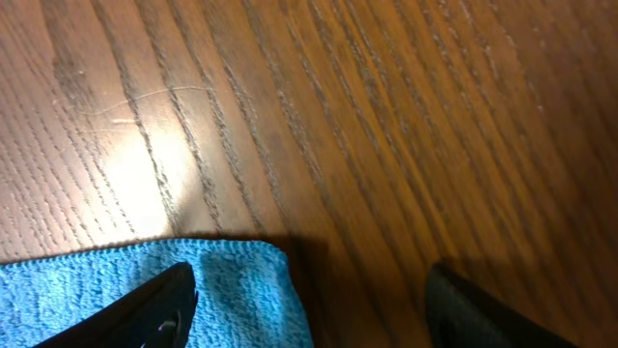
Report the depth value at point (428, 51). 9.4 cm
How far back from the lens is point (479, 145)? 9.4 cm
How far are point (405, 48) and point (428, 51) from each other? 0.7 cm
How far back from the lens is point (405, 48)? 9.4 cm
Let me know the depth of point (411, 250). 9.8 cm
